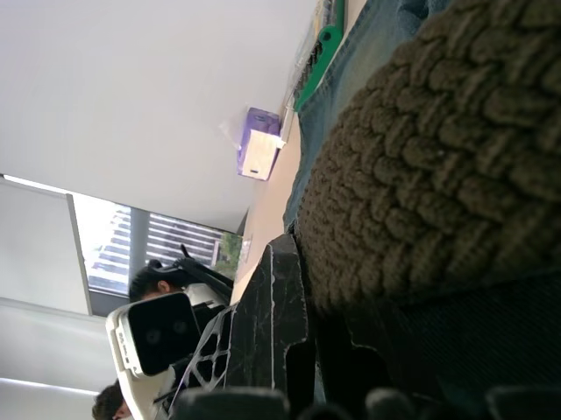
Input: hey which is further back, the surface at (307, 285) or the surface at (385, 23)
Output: the surface at (385, 23)
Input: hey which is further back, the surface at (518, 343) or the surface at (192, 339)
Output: the surface at (192, 339)
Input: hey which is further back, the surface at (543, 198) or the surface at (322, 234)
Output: the surface at (322, 234)
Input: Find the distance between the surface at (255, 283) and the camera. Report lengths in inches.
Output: approximately 2.8 inches
